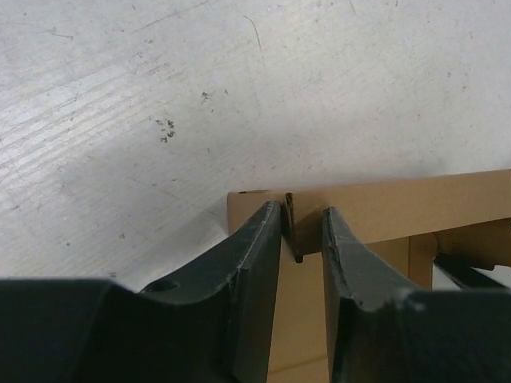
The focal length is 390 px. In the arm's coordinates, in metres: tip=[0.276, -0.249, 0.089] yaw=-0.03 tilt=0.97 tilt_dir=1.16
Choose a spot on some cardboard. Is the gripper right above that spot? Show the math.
Cardboard: at (463, 214)
Spot straight below the gripper: (299, 213)
Offset right in the image ≈ 0.080 m
Offset up in the image ≈ -0.004 m
Image right, in the arm's axes = (cos(yaw), sin(yaw)) = (cos(-0.03), sin(-0.03)) = (1.000, -0.030)
Image up, in the arm's axes = (-sin(yaw), cos(yaw)) = (0.030, 1.000)
Move = offset right × image right + offset up × image up = 0.080 × (1.000, -0.030) + (-0.004) × (0.030, 1.000) = (0.080, -0.006) m
Target = tip + move = (0.276, -0.249) + (0.080, -0.006) = (0.356, -0.255) m
Distance to move = √(0.080² + (-0.006)²) = 0.080 m
Lined up (within 0.02 m)? 0.080 ≥ 0.02, so no
